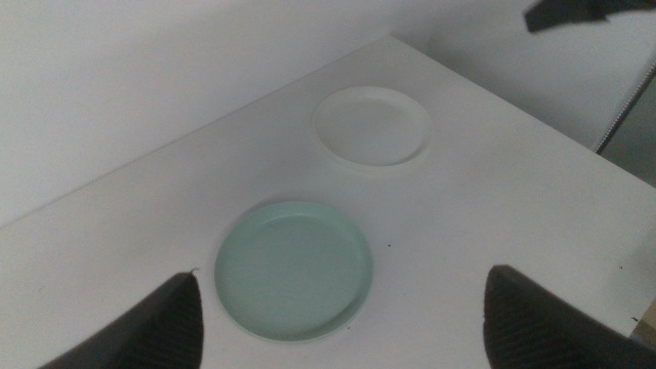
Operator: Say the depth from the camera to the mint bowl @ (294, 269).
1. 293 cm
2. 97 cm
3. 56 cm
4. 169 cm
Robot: 3
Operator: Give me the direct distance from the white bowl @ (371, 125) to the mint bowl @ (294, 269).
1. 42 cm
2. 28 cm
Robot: 2
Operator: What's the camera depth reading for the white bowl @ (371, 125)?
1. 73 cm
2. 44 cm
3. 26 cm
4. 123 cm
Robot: 1
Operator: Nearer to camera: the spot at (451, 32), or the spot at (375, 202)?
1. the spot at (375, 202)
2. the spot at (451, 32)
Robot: 1
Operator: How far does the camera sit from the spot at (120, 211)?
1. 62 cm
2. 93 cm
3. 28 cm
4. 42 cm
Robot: 1
